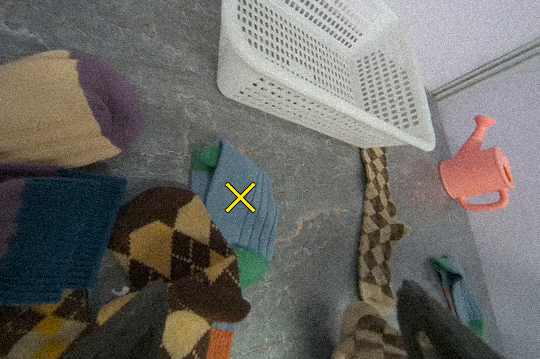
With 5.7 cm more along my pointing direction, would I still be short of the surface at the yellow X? yes
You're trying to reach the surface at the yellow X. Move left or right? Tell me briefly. Left, judging by the image.
